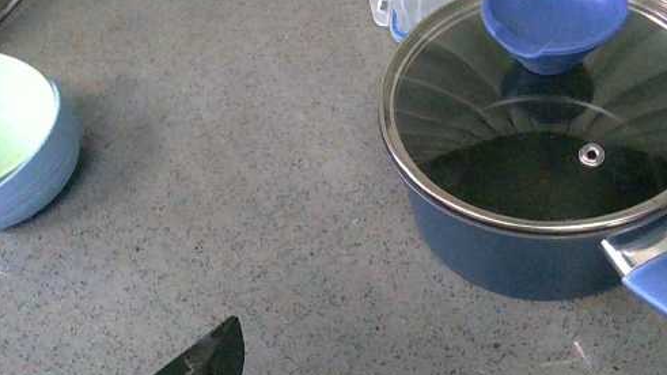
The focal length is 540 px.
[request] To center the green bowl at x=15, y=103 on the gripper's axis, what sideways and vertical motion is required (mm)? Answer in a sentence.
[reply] It's 309 mm to the left and 63 mm down in the gripper's frame.
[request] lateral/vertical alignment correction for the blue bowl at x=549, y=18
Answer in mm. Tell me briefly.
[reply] Translate 53 mm to the right and 25 mm up.
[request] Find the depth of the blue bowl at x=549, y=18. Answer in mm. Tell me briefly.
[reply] Roughly 237 mm.
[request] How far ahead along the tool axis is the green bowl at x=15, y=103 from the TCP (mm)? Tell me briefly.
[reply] 317 mm in the pointing direction.
